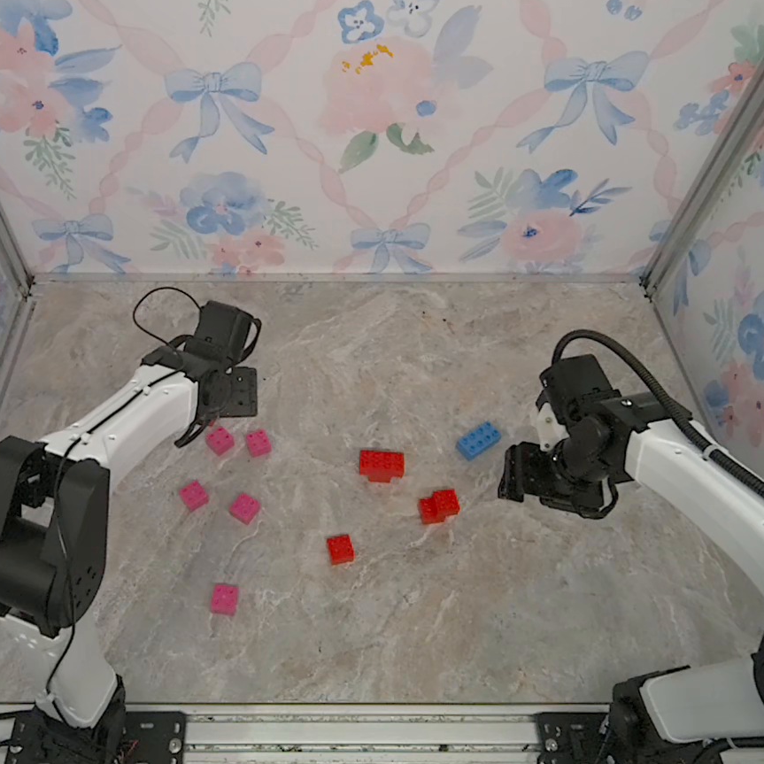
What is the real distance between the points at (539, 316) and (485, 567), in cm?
48.6
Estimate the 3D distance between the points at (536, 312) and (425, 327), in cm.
20.9
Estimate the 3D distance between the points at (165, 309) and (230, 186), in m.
0.250
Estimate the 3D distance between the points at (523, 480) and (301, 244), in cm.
61.1
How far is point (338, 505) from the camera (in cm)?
95.3
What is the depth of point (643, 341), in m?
1.145
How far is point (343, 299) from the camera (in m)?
1.204
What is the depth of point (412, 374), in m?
1.101
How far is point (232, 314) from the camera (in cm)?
76.2
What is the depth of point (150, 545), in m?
0.909
